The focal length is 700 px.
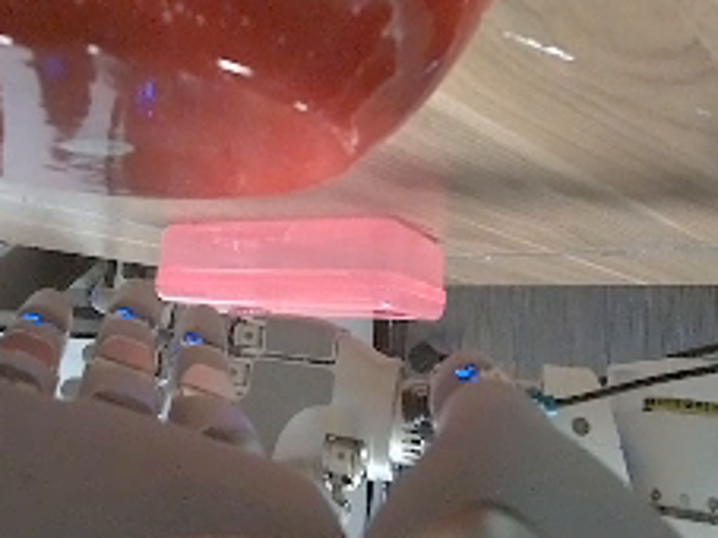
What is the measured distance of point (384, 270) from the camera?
473 millimetres

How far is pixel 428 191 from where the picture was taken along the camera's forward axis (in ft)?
1.317

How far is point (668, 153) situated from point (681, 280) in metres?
0.425

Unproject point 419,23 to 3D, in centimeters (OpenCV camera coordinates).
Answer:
(0.8, -3.2, 10.0)

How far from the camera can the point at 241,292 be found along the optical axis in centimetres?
50.9

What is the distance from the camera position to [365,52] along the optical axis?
0.097 meters

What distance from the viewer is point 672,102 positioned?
0.257 metres

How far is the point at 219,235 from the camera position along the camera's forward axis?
1.698ft

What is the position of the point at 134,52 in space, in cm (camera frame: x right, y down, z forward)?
(-2.8, -2.4, 8.1)

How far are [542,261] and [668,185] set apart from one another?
0.263 meters

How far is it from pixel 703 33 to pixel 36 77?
0.606ft

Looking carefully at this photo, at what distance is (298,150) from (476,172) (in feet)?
0.813

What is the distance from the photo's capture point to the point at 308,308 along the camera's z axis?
1.617ft

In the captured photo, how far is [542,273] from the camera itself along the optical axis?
71.5 cm

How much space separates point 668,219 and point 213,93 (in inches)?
16.19

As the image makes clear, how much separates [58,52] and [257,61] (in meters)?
0.025

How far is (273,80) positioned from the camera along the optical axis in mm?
91

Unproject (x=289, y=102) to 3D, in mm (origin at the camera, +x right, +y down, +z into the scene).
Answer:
(-10, -22, 97)
